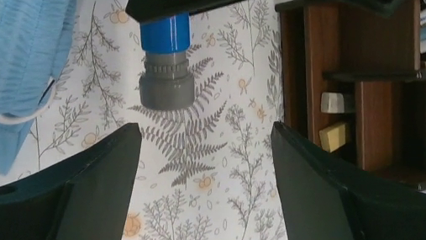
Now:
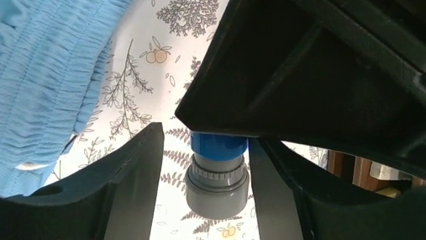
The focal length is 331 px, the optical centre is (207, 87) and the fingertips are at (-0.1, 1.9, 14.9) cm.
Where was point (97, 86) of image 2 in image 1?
[68, 36]
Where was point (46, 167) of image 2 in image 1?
[24, 123]
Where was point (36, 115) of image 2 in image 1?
[16, 56]
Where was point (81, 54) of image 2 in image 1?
out of view
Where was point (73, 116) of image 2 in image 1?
[50, 59]
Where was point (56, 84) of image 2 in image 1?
[32, 28]
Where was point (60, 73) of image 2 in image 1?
[35, 18]
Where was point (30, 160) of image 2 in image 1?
[10, 110]
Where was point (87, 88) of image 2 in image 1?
[60, 36]
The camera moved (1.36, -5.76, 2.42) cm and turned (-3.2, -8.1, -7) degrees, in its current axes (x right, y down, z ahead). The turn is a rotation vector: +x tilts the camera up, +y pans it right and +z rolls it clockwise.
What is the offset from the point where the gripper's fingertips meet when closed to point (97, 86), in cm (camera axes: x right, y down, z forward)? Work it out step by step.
In image 1: (68, 36)
Lens distortion: small
With the camera's turn undone = (68, 36) rotated by (3.2, 8.1, 7) degrees = (127, 6)
Shift in y = 6 - 86 = -80 px
Pixels from centre = 6 - 87 = -81 px
Depth = (focal length * move down - pixels from centre * move ahead) / shift = (331 * (-5.76) - (-81) * 2.42) / (-80) = (-1906.56 - (-196.02)) / (-80) = -1710.54 / (-80) = 21.4 cm
Right of the camera = (x - centre x) * depth / focal length = (97 - 207) * 21.4 / 331 = -7.1 cm
Down from the camera = (y - centre y) * depth / focal length = (86 - 87) * 21.4 / 331 = -0.1 cm
Offset = (right, down, depth) - fingertips = (-7.1, -0.1, 21.4) - (-0.1, 1.9, 14.9) = (-7.0, -2.0, 6.5) cm
Between the fingers? no
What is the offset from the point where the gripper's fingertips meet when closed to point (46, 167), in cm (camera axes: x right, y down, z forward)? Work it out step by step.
In image 1: (24, 123)
Lens distortion: small
With the camera's turn undone = (24, 123) rotated by (3.2, 8.1, 7) degrees = (80, 84)
Shift in y = 84 - 167 = -83 px
Pixels from centre = 84 - 87 = -3 px
Depth = (focal length * move down - pixels from centre * move ahead) / shift = (331 * (-5.76) - (-3) * 2.42) / (-83) = (-1906.56 - (-7.26)) / (-83) = -1899.3 / (-83) = 22.9 cm
Right of the camera ~ -11.3 cm
Down from the camera ~ 5.6 cm
Offset = (right, down, depth) - fingertips = (-11.3, 5.6, 22.9) - (-0.1, 1.9, 14.9) = (-11.2, 3.7, 8.0) cm
Between the fingers? no
